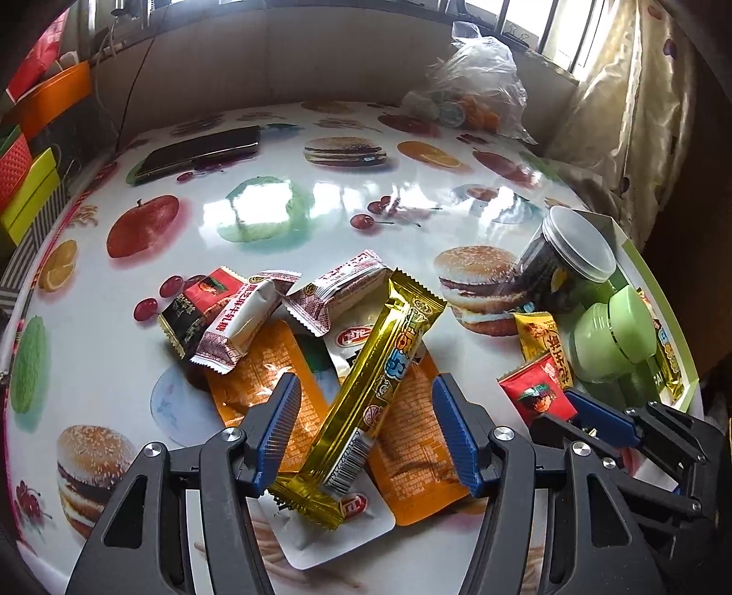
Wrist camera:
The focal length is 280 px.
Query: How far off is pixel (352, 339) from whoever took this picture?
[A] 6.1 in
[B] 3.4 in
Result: [A] 6.1 in
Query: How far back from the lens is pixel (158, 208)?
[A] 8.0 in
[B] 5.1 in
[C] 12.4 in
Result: [A] 8.0 in
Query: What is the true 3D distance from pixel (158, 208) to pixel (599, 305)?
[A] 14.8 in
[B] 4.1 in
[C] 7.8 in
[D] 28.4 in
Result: [A] 14.8 in
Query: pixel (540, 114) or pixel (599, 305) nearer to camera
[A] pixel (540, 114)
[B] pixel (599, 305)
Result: [B] pixel (599, 305)
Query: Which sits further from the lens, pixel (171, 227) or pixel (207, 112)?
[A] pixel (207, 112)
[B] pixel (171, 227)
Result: [A] pixel (207, 112)
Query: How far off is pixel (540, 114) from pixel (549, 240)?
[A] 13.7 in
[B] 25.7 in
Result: [B] 25.7 in
